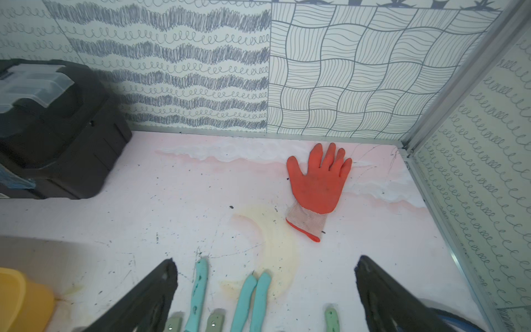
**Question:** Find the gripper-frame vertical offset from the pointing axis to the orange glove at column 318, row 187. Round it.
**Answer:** down: 12 cm

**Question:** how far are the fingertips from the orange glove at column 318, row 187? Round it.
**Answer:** approx 31 cm

